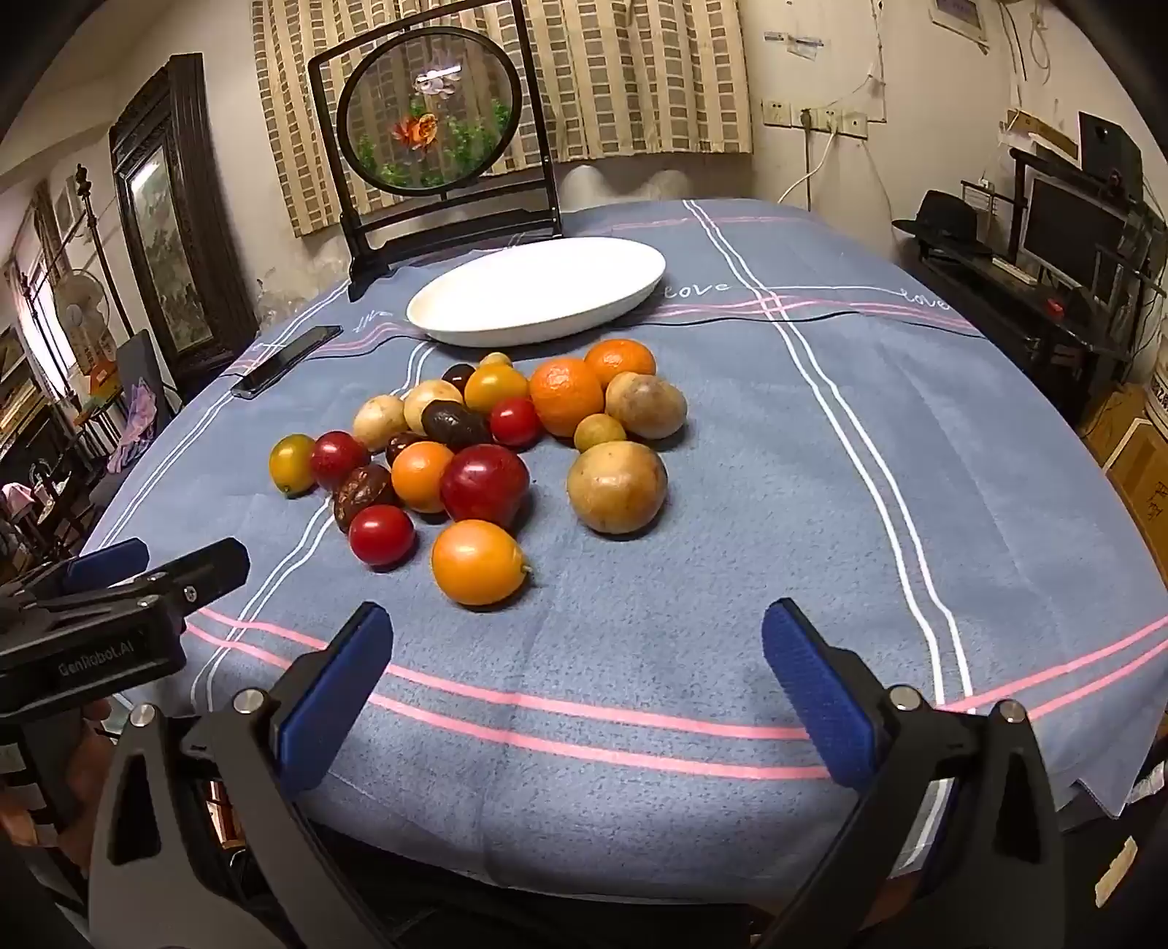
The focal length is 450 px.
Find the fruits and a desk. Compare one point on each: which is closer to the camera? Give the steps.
Fruits: at (475, 452), depth ≈ 20.2 cm
Desk: at (731, 585), depth ≈ 17.0 cm
Depths: 17.0 < 20.2
Closer to the camera: desk
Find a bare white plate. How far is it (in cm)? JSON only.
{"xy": [541, 291], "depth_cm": 44.3}
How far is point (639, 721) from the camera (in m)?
0.13
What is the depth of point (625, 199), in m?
1.12
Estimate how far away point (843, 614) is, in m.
0.15
